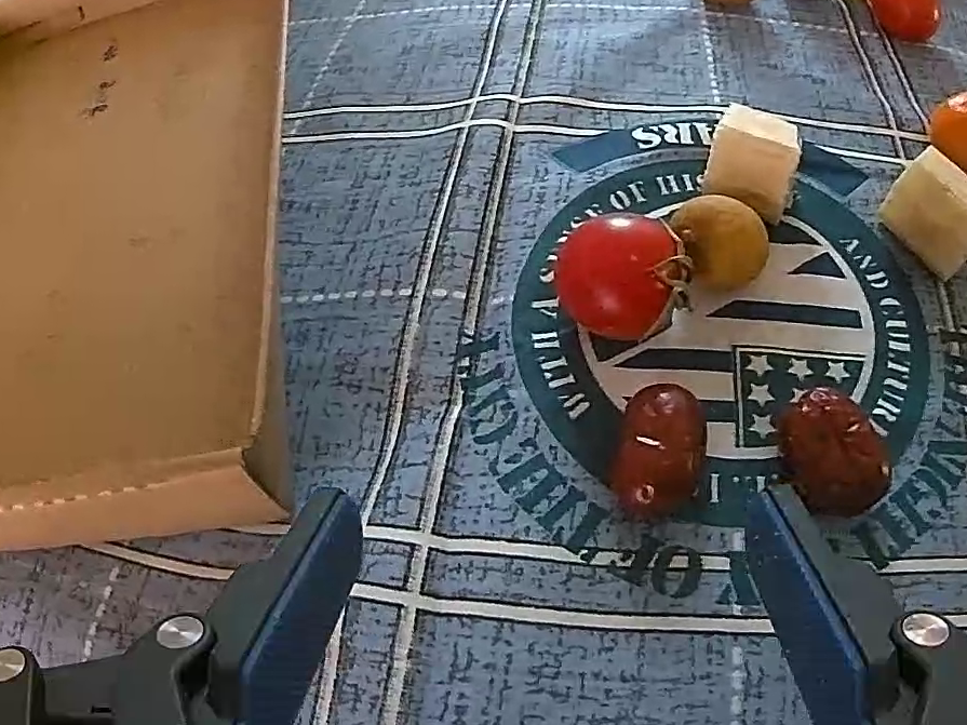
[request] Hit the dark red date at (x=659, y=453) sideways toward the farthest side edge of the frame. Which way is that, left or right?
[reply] left
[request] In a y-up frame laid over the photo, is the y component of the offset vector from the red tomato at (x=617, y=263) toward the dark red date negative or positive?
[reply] negative
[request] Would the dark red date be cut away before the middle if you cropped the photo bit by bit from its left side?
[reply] no
